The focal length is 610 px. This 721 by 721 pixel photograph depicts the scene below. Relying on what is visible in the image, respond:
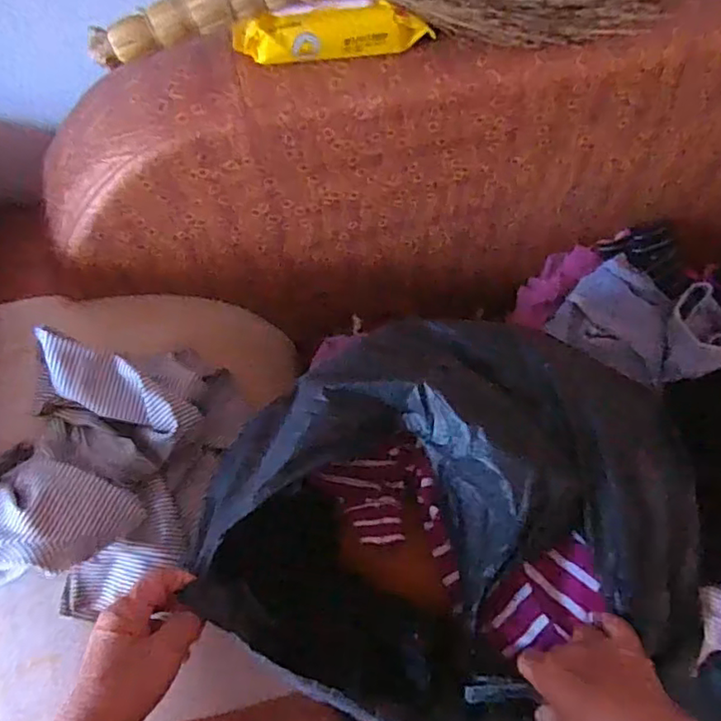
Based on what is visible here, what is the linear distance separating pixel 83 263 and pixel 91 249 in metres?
0.02

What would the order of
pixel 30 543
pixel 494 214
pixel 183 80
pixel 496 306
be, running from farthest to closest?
pixel 496 306, pixel 494 214, pixel 183 80, pixel 30 543

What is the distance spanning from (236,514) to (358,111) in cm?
38.1

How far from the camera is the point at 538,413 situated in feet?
1.74

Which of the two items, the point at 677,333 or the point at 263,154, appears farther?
the point at 677,333

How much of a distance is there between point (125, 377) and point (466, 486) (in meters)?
0.33

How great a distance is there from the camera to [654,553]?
0.49m

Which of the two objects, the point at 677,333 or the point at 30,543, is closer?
the point at 30,543

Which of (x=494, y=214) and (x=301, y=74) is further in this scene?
(x=494, y=214)

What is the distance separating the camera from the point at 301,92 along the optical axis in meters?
0.56

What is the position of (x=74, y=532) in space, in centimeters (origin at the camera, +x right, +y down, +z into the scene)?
(-23.5, 14.1, 49.4)

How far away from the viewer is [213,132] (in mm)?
558

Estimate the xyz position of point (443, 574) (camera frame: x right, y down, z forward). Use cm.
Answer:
(7.1, 18.4, 52.2)

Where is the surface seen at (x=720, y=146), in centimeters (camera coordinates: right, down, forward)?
(41.2, -24.5, 70.8)

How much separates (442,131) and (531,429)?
30.3cm

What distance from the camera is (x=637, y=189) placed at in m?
0.73

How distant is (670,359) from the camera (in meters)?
0.73

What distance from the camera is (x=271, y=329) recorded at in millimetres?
777

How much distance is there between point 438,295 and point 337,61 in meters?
0.35

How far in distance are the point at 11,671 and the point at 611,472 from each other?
0.55 meters

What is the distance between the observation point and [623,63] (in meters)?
0.59

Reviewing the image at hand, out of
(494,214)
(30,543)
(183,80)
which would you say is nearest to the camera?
(30,543)

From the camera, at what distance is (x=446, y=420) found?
489 millimetres
